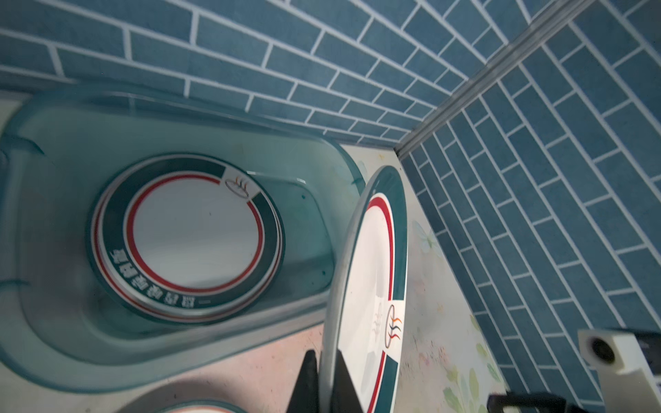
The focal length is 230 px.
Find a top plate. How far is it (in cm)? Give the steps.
Location: (187, 241)
Opposite edges: (186, 154), (186, 323)
Span in pixels = 323 - 154 = 169 px
Actual span ≈ 18.5 cm
Depth = focal length · actual span / span in pixels = 230 · 18.5 / 169 = 25.2 cm
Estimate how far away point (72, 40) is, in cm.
24.0
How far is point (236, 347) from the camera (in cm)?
19.3
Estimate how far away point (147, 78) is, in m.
0.298
